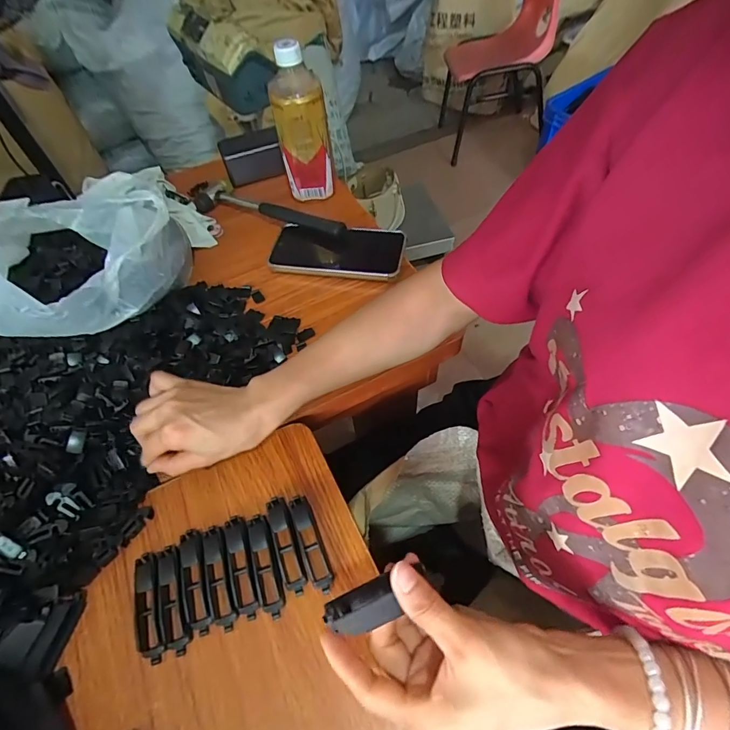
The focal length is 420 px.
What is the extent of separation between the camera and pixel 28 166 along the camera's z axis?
95.8 cm

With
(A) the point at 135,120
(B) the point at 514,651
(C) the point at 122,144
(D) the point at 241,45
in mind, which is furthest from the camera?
(C) the point at 122,144

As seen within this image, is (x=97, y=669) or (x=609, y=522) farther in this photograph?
(x=97, y=669)

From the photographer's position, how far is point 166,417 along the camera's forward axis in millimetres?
337

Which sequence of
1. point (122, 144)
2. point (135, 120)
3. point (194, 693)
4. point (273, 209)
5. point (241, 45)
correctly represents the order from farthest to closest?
point (122, 144), point (135, 120), point (241, 45), point (273, 209), point (194, 693)

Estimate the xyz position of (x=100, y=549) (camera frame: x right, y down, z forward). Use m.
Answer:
(-0.219, 0.152, 0.347)

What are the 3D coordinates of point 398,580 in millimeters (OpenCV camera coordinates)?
(19, 120, 234)

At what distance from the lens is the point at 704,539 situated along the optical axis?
0.192 metres

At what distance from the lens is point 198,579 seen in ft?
1.093

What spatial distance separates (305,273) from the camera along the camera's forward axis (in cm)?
51.8

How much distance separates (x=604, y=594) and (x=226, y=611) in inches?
10.52

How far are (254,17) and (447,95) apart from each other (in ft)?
2.481

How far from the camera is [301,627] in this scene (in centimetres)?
32.0

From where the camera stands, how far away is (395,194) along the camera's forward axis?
1.104 metres

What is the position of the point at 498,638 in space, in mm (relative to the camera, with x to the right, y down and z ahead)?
(71, 144, 222)

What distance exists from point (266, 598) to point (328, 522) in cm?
7.3

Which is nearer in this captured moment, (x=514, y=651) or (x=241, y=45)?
(x=514, y=651)

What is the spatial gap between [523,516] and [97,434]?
37.0 cm

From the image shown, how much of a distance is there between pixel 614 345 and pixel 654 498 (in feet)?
0.256

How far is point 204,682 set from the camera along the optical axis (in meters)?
0.307

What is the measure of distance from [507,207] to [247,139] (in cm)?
43.9

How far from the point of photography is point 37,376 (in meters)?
0.397

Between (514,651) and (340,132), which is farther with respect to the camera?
(340,132)
